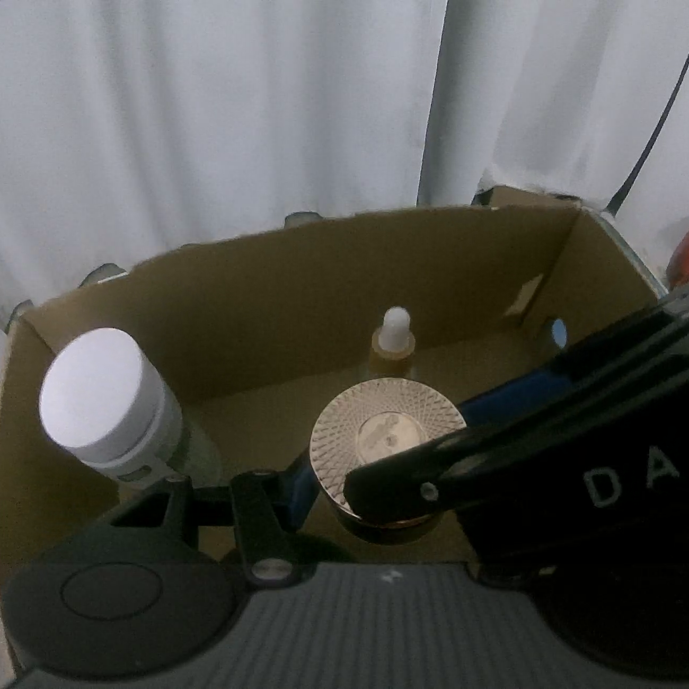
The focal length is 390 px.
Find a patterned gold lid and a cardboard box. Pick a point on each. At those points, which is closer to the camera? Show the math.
Patterned gold lid: at (381, 417), depth ≈ 13.6 cm
Cardboard box: at (255, 328), depth ≈ 19.4 cm
Compare the depths: 13.6 < 19.4
Closer: patterned gold lid
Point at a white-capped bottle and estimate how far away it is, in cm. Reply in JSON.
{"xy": [108, 407], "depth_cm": 10.9}
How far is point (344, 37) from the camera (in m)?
0.554
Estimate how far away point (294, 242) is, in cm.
16.1
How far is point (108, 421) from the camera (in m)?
0.109
